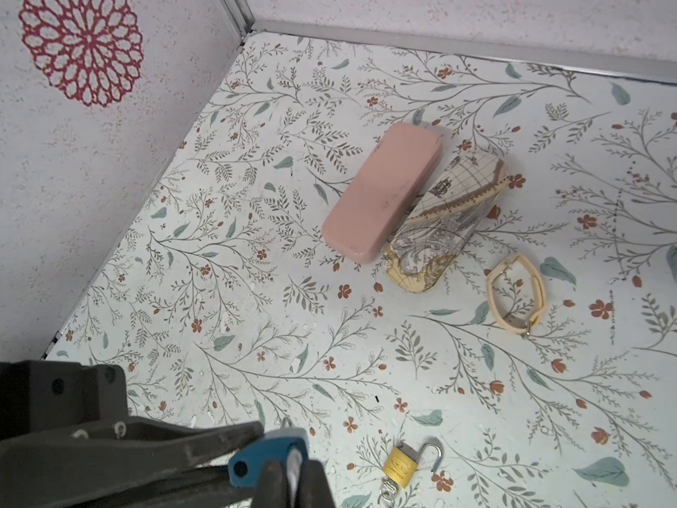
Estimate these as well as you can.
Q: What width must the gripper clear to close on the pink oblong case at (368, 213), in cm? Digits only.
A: 7.1
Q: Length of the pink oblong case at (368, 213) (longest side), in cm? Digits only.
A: 16.6
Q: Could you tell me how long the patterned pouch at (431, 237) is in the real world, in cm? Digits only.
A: 15.8
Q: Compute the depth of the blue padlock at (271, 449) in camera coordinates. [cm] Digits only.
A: 11.0
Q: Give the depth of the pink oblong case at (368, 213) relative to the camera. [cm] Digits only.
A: 39.7
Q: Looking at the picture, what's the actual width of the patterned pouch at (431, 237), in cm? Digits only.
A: 5.9
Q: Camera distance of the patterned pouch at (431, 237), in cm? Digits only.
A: 35.5
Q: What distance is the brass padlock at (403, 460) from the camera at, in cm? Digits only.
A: 32.6
